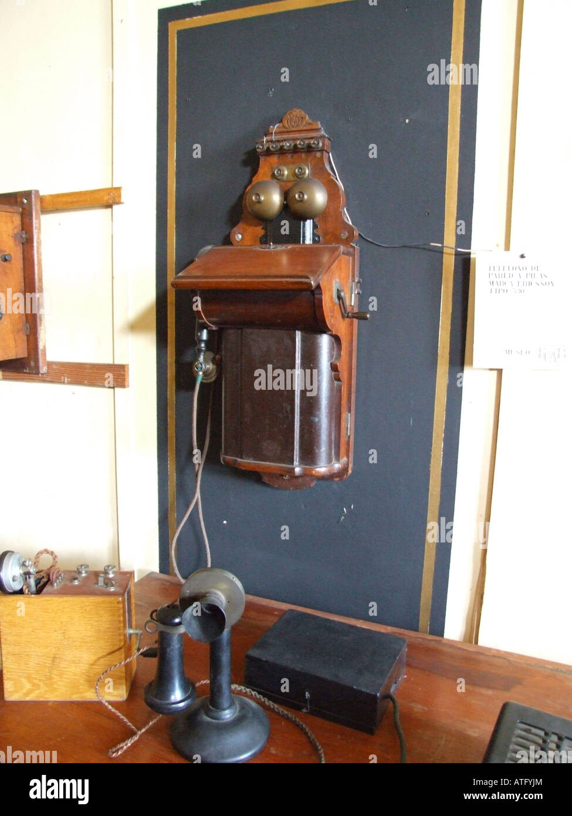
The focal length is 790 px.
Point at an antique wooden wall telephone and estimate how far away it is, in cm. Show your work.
Location: (286, 313)
Opposite edges: (283, 485), (286, 113)
Apparent size = √((286 - 283)² + (485 - 113)²) = 372 px
Real size ≈ 63.6 cm
Distance from the camera = focal length × real size / apparent size = 790 × 63.6 / 372 = 135.1 cm
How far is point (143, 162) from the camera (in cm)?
156.8
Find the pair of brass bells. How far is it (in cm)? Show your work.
Location: (295, 198)
Opposite edges: (244, 202), (327, 196)
Apparent size = √((327 - 244)² + (202 - 196)²) = 83 px
Real size ≈ 14.3 cm
Distance from the camera = focal length × real size / apparent size = 790 × 14.3 / 83 = 136.1 cm
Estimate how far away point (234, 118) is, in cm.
146.9
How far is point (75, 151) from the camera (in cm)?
162.6
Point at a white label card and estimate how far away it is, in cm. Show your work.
Location: (521, 311)
Opposite edges: (520, 255), (521, 368)
Apparent size = √((521 - 520)² + (368 - 255)²) = 113 px
Real size ≈ 18.8 cm
Distance from the camera = focal length × real size / apparent size = 790 × 18.8 / 113 = 131.4 cm
